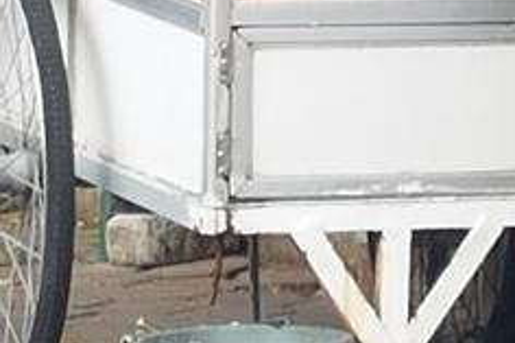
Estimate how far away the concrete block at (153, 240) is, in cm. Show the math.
Opposite edges: (104, 240), (215, 240)
Real span ~ 30.4 cm
Apparent span = 215 - 104 = 111 px
Focal length ~ 3120 px
Distance from the camera = focal length * real span / apparent span = 3120 * 30.4 / 111 = 854.5 cm
